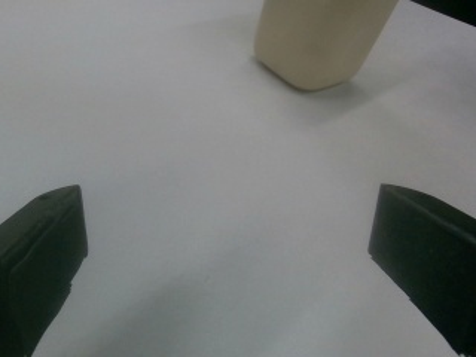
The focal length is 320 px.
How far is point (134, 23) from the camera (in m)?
0.32
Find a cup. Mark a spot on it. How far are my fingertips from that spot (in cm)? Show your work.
Where the fingertips would meet: pixel (224, 200), depth ≈ 11.4 cm
Cup: pixel (319, 39), depth ≈ 23.7 cm
Forward = object depth - fingertip depth = 23.7 - 11.4 = 12.3 cm
Right of the fingertips ≈ 8.0 cm
Down from the fingertips ≈ -11.0 cm
Straight-line distance = √(forward² + right² + down²) = √(12.3² + 8.0² + (-11.0)²) = 18.3 cm
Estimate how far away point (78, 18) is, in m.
0.31
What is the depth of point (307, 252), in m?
0.17
